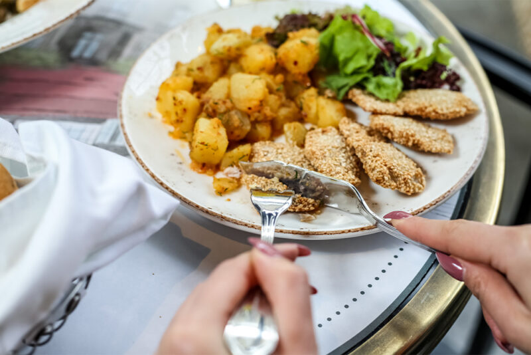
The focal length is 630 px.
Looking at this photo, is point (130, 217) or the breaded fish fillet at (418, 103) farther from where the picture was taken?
breaded fish fillet at (418, 103)

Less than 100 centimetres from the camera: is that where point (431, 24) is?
Yes

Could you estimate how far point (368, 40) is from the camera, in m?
0.470

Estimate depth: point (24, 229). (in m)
0.275

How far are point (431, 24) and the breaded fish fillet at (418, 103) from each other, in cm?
14.0

